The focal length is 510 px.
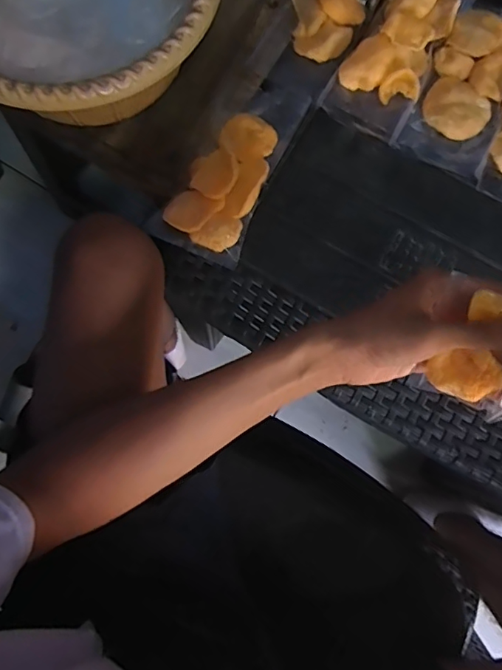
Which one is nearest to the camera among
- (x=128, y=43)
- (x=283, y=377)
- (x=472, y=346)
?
(x=472, y=346)

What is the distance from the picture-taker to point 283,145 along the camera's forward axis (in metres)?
0.499

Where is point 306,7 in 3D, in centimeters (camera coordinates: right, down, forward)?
(6.0, -35.0, 51.8)

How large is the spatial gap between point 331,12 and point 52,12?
282 mm

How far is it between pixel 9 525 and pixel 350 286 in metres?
0.349

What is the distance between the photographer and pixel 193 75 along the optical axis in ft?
1.656

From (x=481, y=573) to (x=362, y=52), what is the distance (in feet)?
2.136

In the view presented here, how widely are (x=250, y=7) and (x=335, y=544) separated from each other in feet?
1.847

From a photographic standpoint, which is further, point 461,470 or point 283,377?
point 461,470

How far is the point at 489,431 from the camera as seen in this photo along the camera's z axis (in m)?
0.492

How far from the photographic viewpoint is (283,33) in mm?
522

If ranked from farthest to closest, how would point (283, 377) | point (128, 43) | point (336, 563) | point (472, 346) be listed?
point (336, 563) → point (128, 43) → point (283, 377) → point (472, 346)

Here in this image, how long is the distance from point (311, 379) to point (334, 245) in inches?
7.30

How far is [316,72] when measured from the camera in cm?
51.9

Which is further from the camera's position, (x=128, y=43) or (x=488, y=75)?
(x=488, y=75)

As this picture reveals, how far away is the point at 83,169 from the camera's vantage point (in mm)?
828

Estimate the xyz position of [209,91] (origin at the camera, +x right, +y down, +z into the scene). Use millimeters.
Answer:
(-44, -254, 509)

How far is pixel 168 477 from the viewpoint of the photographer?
38.8 cm

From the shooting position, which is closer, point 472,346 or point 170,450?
point 472,346

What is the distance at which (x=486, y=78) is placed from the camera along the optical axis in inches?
19.93

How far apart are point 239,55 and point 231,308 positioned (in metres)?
0.265

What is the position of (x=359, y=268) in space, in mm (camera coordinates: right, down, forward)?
(107, -66, 501)

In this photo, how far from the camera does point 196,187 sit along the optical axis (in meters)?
0.484
